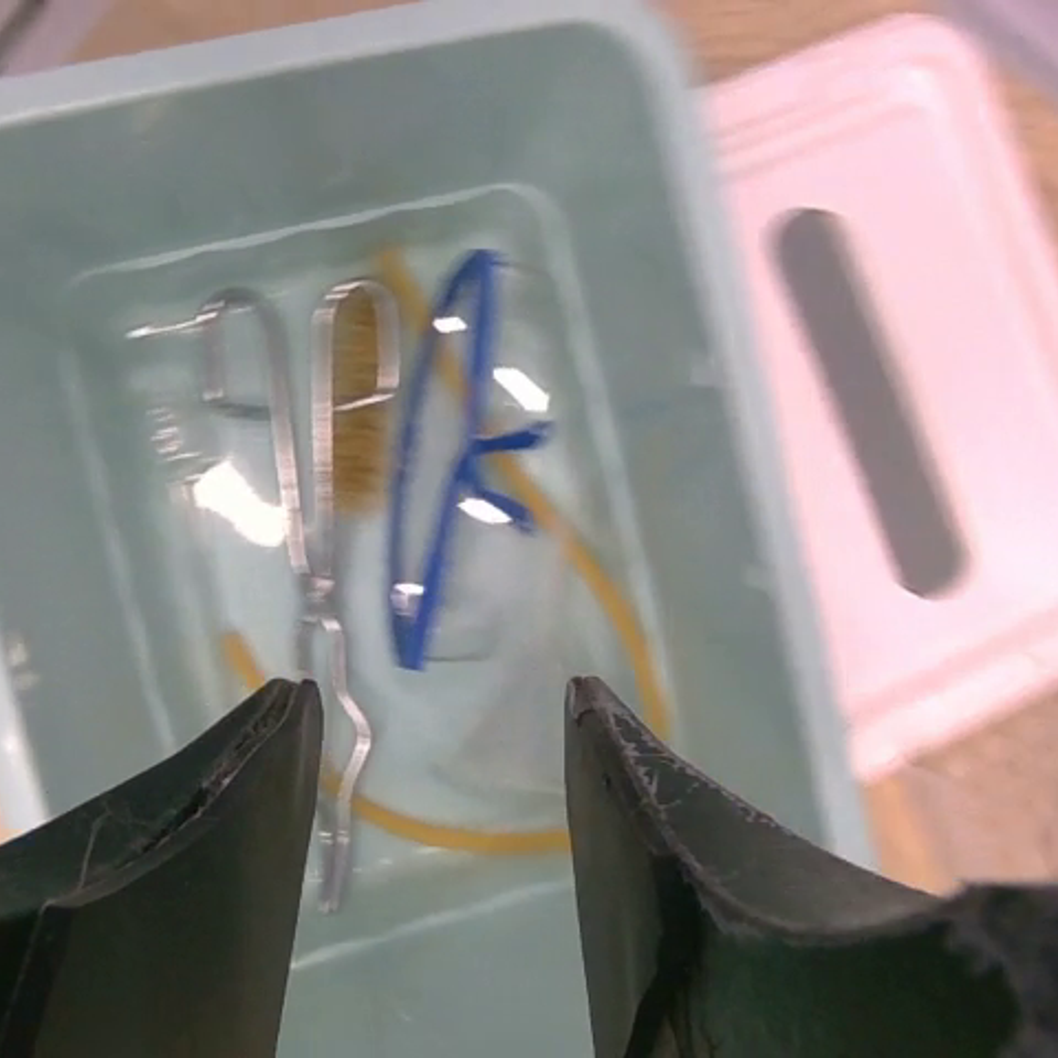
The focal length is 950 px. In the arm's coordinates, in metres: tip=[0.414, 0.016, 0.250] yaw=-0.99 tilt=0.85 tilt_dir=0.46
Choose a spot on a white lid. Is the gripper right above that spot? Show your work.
White lid: at (882, 192)
Spot straight below the gripper: (385, 606)
Error right in the image ≈ 0.204 m
Error up in the image ≈ 0.174 m
Image right, in the arm's axes = (cos(yaw), sin(yaw)) = (cos(-0.99), sin(-0.99)) = (0.549, -0.836)
Image up, in the arm's axes = (-sin(yaw), cos(yaw)) = (0.836, 0.549)
Move = error right × image right + error up × image up = 0.204 × (0.549, -0.836) + 0.174 × (0.836, 0.549) = (0.257, -0.075) m
Goal = tip + move = (0.414, 0.016) + (0.257, -0.075) = (0.671, -0.059) m
Length of the move = √(0.257² + (-0.075)²) = 0.268 m
Lined up (within 0.02 m)? 0.268 ≥ 0.02, so no
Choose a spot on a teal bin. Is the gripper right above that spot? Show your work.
Teal bin: at (69, 197)
Spot straight below the gripper: (385, 606)
Error right in the image ≈ -0.093 m
Error up in the image ≈ 0.121 m
Image right, in the arm's axes = (cos(yaw), sin(yaw)) = (cos(-0.99), sin(-0.99)) = (0.549, -0.836)
Image up, in the arm's axes = (-sin(yaw), cos(yaw)) = (0.836, 0.549)
Move = error right × image right + error up × image up = -0.093 × (0.549, -0.836) + 0.121 × (0.836, 0.549) = (0.050, 0.144) m
Goal = tip + move = (0.414, 0.016) + (0.050, 0.144) = (0.464, 0.160) m
Length of the move = √(0.050² + 0.144²) = 0.152 m
Lined up (within 0.02 m)? 0.152 ≥ 0.02, so no
